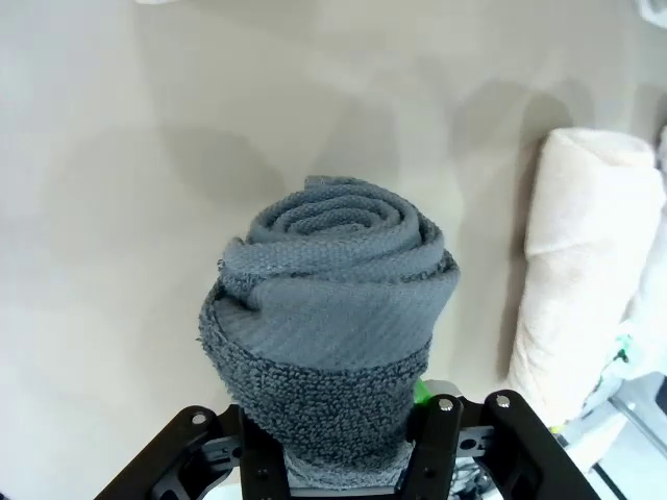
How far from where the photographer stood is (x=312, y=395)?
0.087 m

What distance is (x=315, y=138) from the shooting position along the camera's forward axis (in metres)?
0.160

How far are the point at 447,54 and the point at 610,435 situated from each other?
1199mm

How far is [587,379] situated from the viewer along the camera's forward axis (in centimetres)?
21.3

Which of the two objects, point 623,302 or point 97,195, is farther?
point 623,302

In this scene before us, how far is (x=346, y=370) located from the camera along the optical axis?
0.087 m

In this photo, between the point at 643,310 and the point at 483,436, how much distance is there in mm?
314

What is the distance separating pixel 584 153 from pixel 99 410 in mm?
309

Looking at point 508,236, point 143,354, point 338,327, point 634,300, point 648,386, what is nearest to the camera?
point 338,327

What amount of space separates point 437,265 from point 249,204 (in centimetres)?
9.6

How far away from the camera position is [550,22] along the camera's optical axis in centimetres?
16.2

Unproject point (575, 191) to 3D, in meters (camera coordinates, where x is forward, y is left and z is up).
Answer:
(0.162, -0.122, 0.033)

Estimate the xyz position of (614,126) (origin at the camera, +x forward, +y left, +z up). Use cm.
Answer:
(20.8, -20.4, 9.4)

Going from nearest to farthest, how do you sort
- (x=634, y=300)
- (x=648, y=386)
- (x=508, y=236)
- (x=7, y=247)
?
(x=7, y=247) < (x=508, y=236) < (x=634, y=300) < (x=648, y=386)

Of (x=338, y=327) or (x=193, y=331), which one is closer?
(x=338, y=327)

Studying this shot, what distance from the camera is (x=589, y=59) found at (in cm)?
18.0

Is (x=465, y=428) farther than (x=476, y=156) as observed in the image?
No

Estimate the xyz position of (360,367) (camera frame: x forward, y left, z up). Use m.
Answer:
(0.088, -0.006, -0.027)

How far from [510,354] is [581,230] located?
142 mm

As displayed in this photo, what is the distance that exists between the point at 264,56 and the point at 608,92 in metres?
0.228

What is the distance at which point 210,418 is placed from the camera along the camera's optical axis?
0.098m

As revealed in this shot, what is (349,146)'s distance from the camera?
166mm

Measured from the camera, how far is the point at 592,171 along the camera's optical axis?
15.2cm
